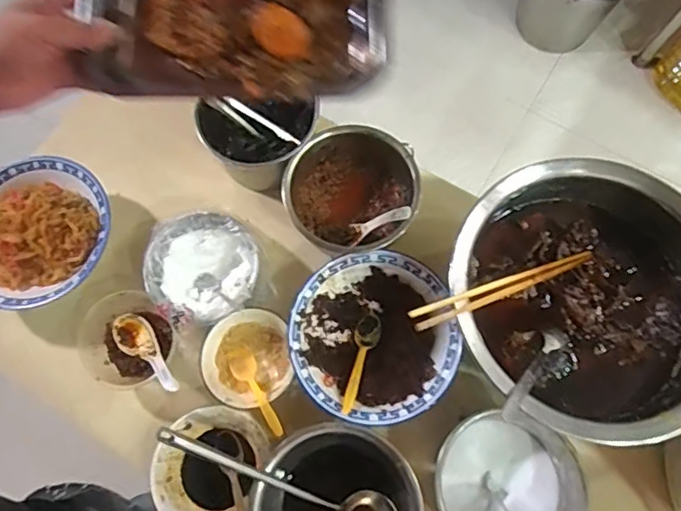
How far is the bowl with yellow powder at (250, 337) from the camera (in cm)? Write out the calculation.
Opposite edges: (247, 308), (247, 411)
Actual span ≈ 12.3 cm
Span in the image = 411 - 308 = 103 px
Focal length ≈ 570 px
Distance = focal length × actual span / span in the image = 570 × 12.3 / 103 = 68.1 cm
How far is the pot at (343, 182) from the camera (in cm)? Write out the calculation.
Opposite edges: (281, 190), (421, 190)
Actual span ≈ 17.9 cm
Span in the image = 421 - 281 = 140 px
Distance = focal length × actual span / span in the image = 570 × 17.9 / 140 = 72.9 cm
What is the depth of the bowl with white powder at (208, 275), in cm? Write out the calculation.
Opposite edges: (142, 268), (260, 268)
Actual span ≈ 14.4 cm
Span in the image = 260 - 142 = 118 px
Distance = focal length × actual span / span in the image = 570 × 14.4 / 118 = 69.6 cm
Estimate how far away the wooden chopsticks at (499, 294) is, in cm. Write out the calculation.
Opposite edges: (413, 322), (591, 254)
Actual span ≈ 20.2 cm
Span in the image = √((591 - 413)² + (322 - 254)²) = 191 px
Distance = focal length × actual span / span in the image = 570 × 20.2 / 191 = 60.3 cm
